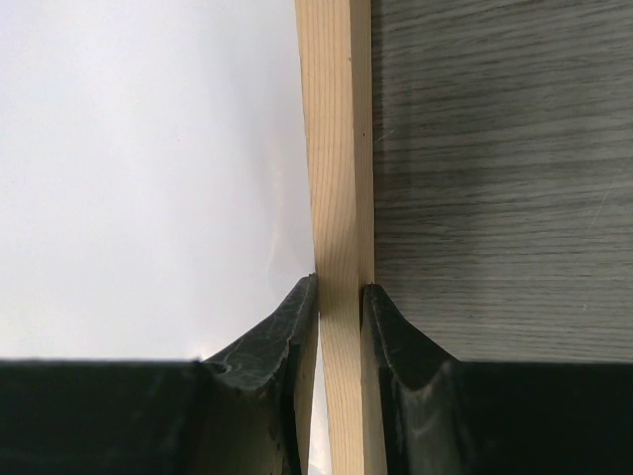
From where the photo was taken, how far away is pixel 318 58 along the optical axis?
0.386 feet

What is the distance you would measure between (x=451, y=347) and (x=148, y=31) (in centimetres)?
15.7

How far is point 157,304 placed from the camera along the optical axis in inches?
8.22

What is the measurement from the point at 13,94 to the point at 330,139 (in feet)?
0.479

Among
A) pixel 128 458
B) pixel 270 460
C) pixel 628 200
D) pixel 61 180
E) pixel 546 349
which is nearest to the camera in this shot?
pixel 128 458

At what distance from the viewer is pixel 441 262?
0.486 ft

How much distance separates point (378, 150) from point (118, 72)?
0.101 metres

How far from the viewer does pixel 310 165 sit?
13.0 cm

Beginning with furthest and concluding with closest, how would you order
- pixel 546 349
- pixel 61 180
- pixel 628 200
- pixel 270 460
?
pixel 61 180 → pixel 546 349 → pixel 628 200 → pixel 270 460

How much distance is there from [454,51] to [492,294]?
8.0 centimetres

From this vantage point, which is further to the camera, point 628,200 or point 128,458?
point 628,200

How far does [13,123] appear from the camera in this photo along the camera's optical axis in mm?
194

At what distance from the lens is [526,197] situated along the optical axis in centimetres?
12.9

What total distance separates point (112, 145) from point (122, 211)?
2.9cm

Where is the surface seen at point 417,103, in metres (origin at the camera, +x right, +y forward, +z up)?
(0.031, 0.130, 0.041)

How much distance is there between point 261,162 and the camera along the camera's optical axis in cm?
15.8

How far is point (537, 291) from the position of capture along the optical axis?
0.140m

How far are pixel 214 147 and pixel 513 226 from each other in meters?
0.108

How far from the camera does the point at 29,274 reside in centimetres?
23.5

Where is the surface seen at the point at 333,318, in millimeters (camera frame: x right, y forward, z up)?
(6, 145, -27)

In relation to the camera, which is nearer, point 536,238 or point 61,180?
point 536,238

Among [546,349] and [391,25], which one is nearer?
[391,25]

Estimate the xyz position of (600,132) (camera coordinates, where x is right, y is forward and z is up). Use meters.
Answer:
(0.080, 0.115, 0.030)
